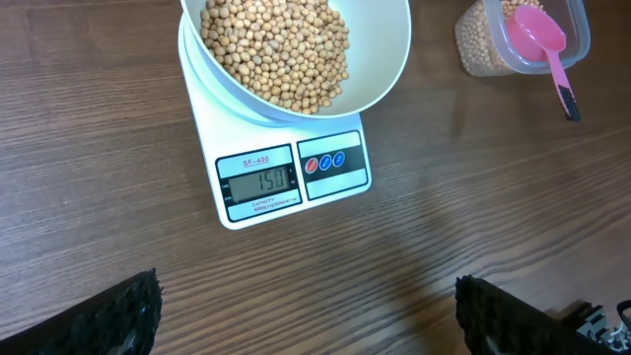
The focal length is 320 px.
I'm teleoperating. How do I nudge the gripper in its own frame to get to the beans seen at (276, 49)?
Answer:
left: 0.031 m / up: 0.053 m / forward: 0.193 m
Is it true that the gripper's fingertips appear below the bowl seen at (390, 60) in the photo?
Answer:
yes
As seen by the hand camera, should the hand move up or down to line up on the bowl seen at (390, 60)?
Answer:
up
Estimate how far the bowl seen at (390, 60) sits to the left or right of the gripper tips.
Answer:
right: 0.059 m
